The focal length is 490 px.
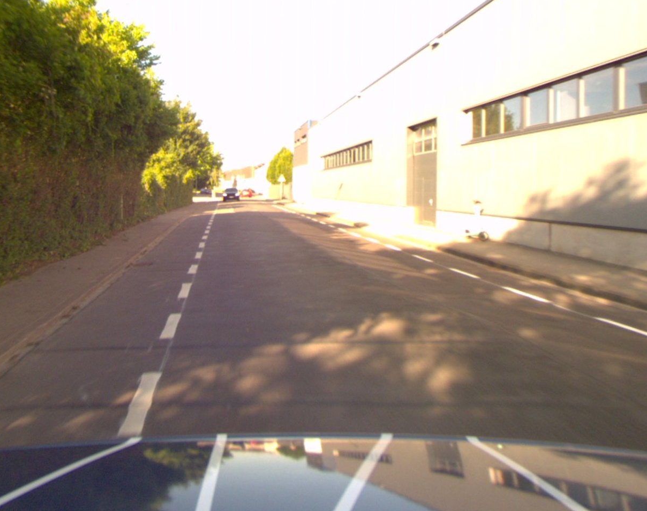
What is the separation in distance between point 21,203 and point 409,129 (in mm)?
17629

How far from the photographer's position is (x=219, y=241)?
14.6 meters

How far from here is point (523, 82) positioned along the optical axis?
551 inches

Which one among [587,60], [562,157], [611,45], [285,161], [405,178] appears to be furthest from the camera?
[285,161]

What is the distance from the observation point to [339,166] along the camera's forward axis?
35.2 m

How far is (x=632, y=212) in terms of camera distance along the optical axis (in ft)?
36.1

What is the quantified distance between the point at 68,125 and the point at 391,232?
12.9m

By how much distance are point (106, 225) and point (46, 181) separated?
522 cm

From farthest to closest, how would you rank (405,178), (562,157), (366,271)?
(405,178) → (562,157) → (366,271)

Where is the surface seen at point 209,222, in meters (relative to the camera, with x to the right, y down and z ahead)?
(-5.37, -1.51, 21.97)

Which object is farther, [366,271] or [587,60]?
[587,60]

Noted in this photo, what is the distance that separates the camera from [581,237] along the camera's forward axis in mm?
12441

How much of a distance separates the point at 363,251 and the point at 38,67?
8.07 m

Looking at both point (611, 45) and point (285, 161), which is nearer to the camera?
point (611, 45)

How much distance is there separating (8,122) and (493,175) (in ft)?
44.0

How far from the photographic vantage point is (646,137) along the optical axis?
10490 millimetres

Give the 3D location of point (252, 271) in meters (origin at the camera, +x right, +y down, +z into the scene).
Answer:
(-1.37, 0.29, 9.01)

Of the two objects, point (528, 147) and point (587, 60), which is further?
point (528, 147)

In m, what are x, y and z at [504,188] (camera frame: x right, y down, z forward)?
(4.94, -1.99, 15.16)

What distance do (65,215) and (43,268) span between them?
6.75 ft

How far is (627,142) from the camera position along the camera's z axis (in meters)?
10.9

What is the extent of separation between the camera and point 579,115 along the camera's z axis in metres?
12.3

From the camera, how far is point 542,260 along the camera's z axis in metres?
12.1
